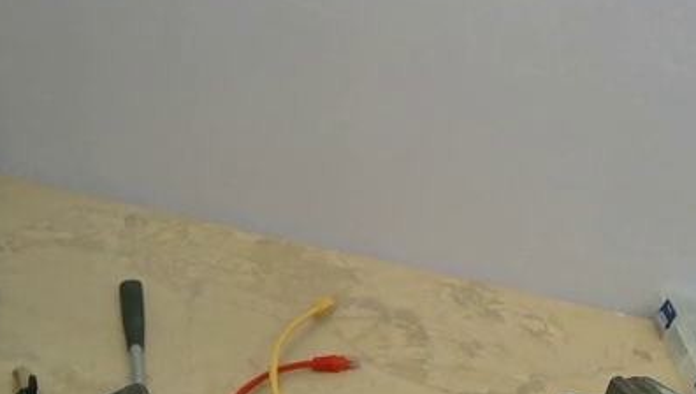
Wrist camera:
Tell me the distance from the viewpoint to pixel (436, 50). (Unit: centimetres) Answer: It's roughly 70.2 centimetres from the lens.
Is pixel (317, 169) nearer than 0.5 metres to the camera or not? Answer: no
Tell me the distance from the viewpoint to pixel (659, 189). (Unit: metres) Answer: Its depth is about 0.770 metres.
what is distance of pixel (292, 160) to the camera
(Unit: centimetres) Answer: It's about 76.1 centimetres away.
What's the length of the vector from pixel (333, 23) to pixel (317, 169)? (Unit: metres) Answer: 0.147 metres or so.
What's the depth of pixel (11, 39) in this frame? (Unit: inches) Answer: 27.8 inches or so.
